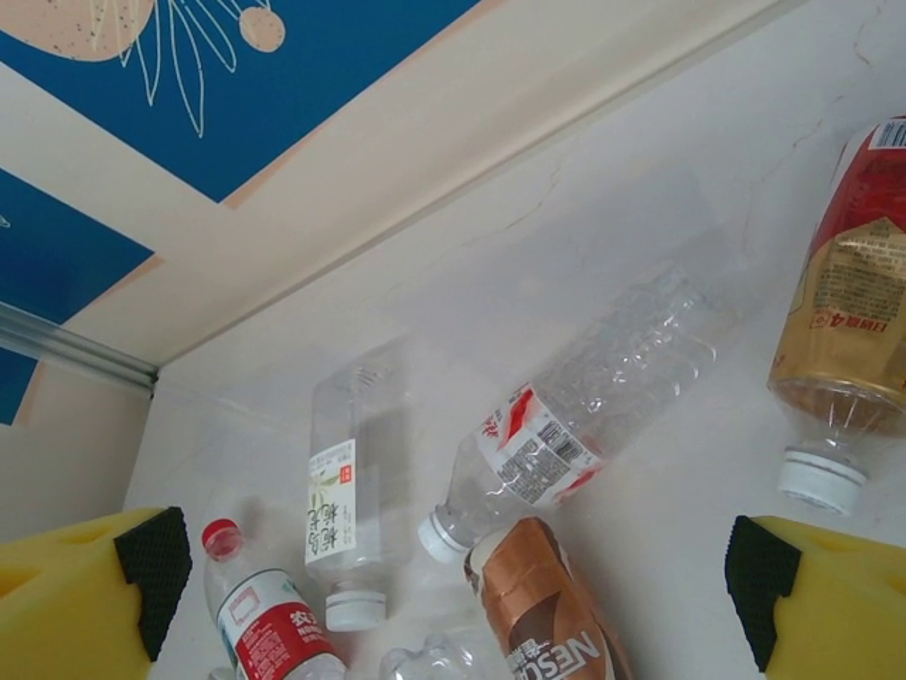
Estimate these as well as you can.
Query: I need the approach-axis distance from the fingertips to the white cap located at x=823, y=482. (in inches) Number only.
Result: 4.5
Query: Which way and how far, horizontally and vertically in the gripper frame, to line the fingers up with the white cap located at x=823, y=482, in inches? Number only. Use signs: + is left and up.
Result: -6.1, -3.4
